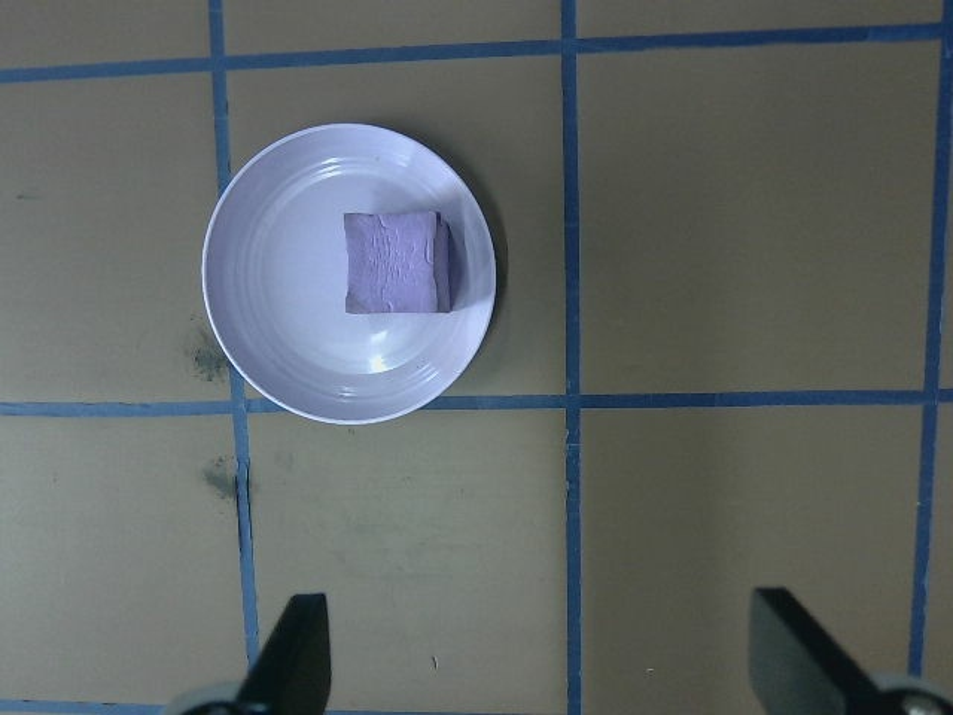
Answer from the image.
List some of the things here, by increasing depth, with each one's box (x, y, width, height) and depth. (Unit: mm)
- purple block: [344, 212, 107, 102]; 417 mm
- white plate: [203, 124, 293, 299]; 478 mm

